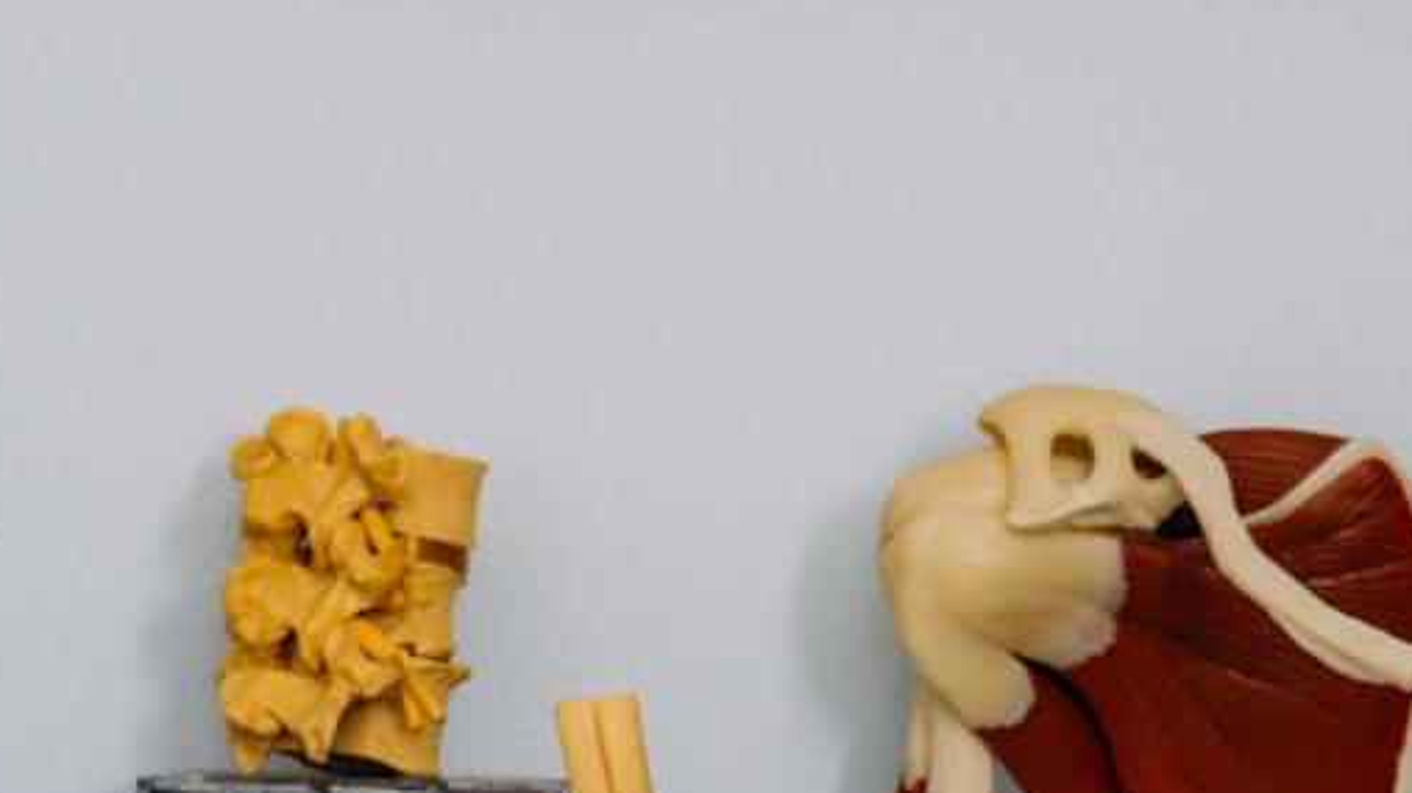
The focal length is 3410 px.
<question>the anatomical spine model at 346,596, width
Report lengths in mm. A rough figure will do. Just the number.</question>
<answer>56</answer>
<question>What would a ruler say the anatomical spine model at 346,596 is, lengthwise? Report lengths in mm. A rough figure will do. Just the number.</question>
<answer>84</answer>
